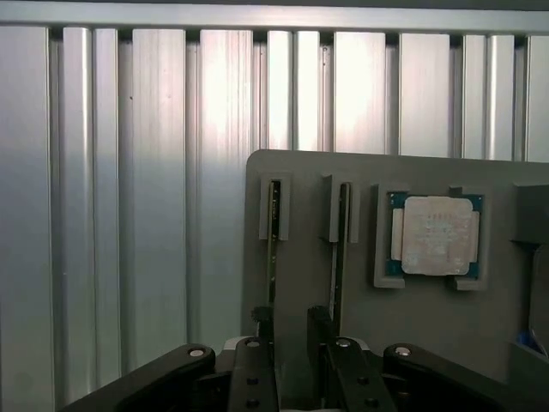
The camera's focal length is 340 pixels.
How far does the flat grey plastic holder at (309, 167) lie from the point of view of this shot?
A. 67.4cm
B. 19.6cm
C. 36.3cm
B
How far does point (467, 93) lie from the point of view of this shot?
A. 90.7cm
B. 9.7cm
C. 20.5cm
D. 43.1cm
C
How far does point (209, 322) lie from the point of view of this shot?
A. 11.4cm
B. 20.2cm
B
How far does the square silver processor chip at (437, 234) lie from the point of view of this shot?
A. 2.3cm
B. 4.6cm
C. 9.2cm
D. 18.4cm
D
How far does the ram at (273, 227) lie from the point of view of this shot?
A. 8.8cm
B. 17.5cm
B
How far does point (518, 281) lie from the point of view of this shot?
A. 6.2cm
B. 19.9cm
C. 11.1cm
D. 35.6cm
B
